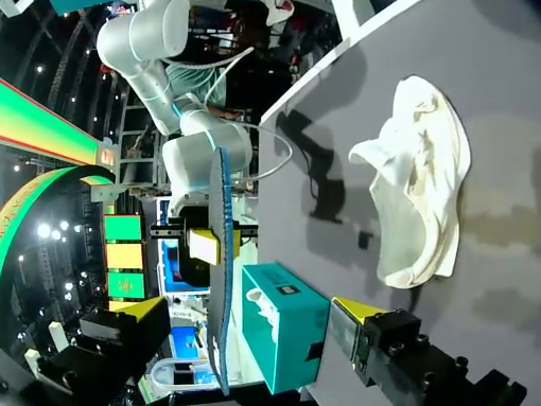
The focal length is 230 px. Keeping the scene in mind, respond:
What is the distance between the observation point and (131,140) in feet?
6.787

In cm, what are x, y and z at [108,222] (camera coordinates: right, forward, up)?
(-496.4, 560.4, -49.1)

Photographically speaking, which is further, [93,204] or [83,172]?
[93,204]

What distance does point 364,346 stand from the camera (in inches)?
2.68

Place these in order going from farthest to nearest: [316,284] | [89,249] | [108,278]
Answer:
[108,278] > [89,249] > [316,284]

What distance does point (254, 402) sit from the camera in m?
1.387

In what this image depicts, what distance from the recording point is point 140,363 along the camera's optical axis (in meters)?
0.057

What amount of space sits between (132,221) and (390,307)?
7.147m

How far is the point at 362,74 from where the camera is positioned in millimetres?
398

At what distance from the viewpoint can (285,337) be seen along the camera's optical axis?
18.27 inches

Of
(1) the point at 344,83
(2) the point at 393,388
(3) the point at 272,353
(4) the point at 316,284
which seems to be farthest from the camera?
(3) the point at 272,353

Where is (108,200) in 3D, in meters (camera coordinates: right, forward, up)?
(-4.743, 5.384, 0.160)

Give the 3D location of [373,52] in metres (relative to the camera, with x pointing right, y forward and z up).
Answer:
(0.216, 0.352, 0.316)

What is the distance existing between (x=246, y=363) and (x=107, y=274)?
5100mm

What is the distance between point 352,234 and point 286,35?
2.912 metres

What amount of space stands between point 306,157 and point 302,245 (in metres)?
0.260

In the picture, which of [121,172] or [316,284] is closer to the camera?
[316,284]

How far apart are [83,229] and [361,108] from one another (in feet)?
22.808

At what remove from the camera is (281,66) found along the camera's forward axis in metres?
2.446

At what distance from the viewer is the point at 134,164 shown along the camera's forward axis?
2.096 meters

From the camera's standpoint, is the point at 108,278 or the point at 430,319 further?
the point at 108,278

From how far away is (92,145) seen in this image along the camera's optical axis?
4.315 metres

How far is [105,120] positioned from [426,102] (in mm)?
7476
